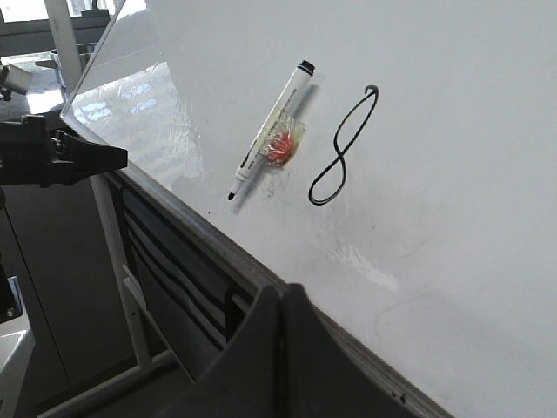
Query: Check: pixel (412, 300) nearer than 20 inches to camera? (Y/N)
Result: Y
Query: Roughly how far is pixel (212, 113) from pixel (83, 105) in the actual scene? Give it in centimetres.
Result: about 44.8 centimetres
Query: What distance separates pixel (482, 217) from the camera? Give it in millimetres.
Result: about 249 millimetres
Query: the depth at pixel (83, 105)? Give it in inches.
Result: about 32.1 inches
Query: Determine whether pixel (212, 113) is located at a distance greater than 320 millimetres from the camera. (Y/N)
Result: Y
